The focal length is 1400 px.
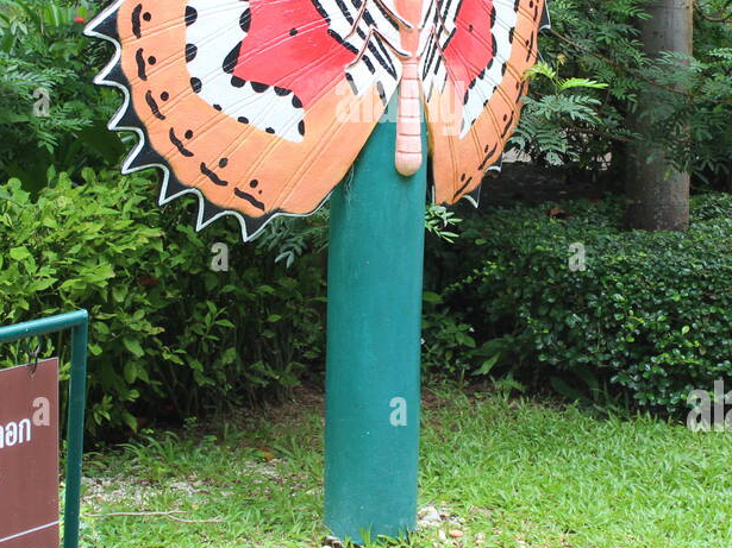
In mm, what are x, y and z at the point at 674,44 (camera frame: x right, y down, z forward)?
(1308, -972, 5840)

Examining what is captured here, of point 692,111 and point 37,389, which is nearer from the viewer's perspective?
point 37,389

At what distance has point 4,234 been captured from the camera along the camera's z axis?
183 inches

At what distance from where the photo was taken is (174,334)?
5408 millimetres

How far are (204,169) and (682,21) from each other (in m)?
2.84

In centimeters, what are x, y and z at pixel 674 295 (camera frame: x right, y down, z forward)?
(122, 8, 554)

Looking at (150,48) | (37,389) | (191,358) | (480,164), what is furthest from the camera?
(191,358)

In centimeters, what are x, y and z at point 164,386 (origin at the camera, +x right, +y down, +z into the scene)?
(-79, 44, 560)

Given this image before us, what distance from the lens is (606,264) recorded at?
5654mm

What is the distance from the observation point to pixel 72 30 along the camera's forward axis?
5.27 meters

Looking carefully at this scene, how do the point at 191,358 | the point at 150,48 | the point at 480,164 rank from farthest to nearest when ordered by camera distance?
the point at 191,358
the point at 480,164
the point at 150,48

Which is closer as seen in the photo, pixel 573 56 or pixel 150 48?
pixel 150 48

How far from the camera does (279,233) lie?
5.05 m

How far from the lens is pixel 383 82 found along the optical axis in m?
4.03

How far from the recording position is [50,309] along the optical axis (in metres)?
4.72

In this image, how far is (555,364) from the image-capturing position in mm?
5857

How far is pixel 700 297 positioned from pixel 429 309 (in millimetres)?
1338

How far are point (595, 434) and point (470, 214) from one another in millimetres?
1350

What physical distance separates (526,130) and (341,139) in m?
1.30

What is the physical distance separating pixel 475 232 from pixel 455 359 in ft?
1.93

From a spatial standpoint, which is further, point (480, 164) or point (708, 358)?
point (708, 358)

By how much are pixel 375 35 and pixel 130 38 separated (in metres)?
0.79

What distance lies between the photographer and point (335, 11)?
154 inches
